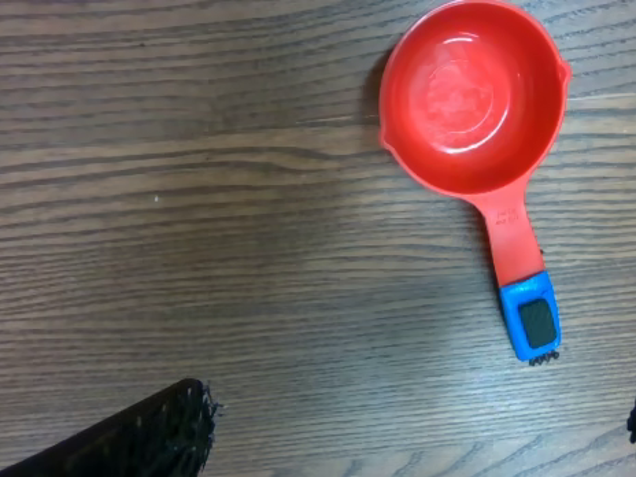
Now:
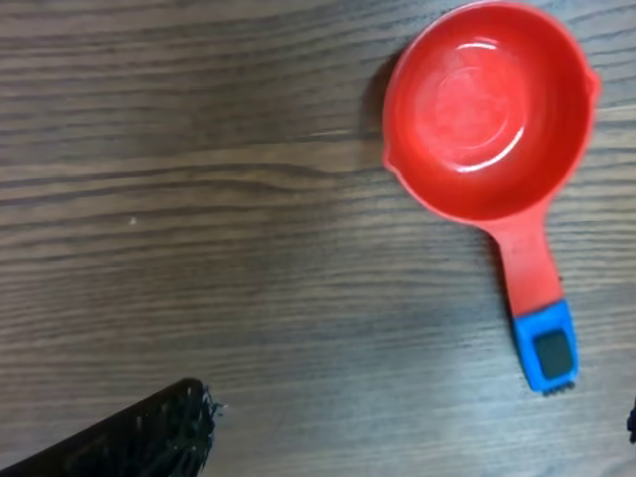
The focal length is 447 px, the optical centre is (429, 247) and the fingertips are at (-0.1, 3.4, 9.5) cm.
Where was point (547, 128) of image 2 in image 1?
[526, 113]
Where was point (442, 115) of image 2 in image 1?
[433, 103]
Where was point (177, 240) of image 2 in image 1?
[196, 216]
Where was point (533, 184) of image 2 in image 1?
[515, 162]
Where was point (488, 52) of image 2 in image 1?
[473, 46]
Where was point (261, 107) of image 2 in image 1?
[272, 96]
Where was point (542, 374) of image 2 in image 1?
[527, 343]
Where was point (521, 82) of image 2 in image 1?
[502, 73]
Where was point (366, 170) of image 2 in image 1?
[366, 153]
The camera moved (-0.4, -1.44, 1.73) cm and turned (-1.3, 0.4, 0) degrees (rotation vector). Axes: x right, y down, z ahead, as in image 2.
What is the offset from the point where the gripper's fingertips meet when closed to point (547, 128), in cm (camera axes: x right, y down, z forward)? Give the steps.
Same point in image 1: (526, 113)
Lens distortion: small
Corrected for the turn = (526, 113) rotated by (1.3, -0.4, 0) degrees = (523, 102)
Disparity in y = 102 − 128 = -26 px
Pixels from centre = 102 − 247 = -145 px
Depth = (focal length × move down − pixels from centre × move ahead) ÷ disparity = (447 × (-1.44) − (-145) × 1.73) ÷ (-26) = (-643.68 − (-250.85)) ÷ (-26) = -392.83 ÷ (-26) = 15.1 cm
Right of the camera = (x − centre x) × depth ÷ focal length = (547 − 429) × 15.1 ÷ 447 = 4.0 cm
Down from the camera = (y − centre y) × depth ÷ focal length = (128 − 247) × 15.1 ÷ 447 = -4.0 cm
From the fingertips = (right, down, depth) − fingertips = (4.0, -4.0, 15.1) − (-0.1, 3.4, 9.5) = (4.1, -7.4, 5.6) cm
Would the fingertips close on that exact spot? no
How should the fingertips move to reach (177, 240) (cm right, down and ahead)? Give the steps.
Same point in image 1: (196, 216)
Lens distortion: small
Corrected for the turn = (196, 216) rotated by (1.3, -0.4, 0) degrees = (192, 206)
Disparity in y = 206 − 240 = -34 px
Pixels from centre = 206 − 247 = -41 px
Depth = (focal length × move down − pixels from centre × move ahead) ÷ disparity = (447 × (-1.44) − (-41) × 1.73) ÷ (-34) = (-643.68 − (-70.93)) ÷ (-34) = -572.75 ÷ (-34) = 16.8 cm
Right of the camera = (x − centre x) × depth ÷ focal length = (177 − 429) × 16.8 ÷ 447 = -9.5 cm
Down from the camera = (y − centre y) × depth ÷ focal length = (240 − 247) × 16.8 ÷ 447 = -0.3 cm
From the fingertips = (right, down, depth) − fingertips = (-9.5, -0.3, 16.8) − (-0.1, 3.4, 9.5) = (-9.4, -3.7, 7.3) cm
Would the fingertips close on that exact spot? no
